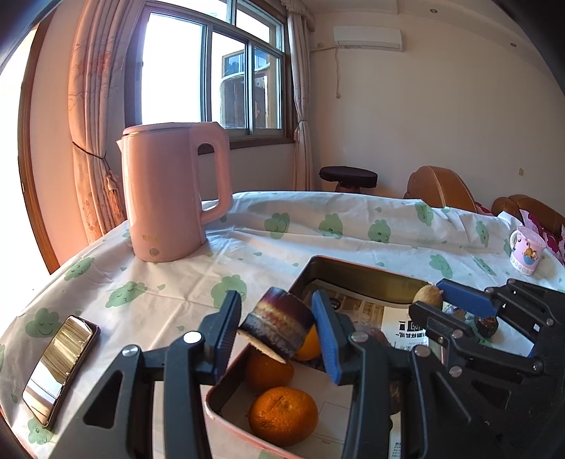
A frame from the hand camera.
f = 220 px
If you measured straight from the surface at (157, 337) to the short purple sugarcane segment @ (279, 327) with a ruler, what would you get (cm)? ~16.3 cm
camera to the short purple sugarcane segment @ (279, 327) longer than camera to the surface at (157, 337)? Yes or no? no
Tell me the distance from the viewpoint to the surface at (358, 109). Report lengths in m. ~1.965 m
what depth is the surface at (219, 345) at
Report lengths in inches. ~2.9 in
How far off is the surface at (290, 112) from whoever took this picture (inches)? ~79.2 in
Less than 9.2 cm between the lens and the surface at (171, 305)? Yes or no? no
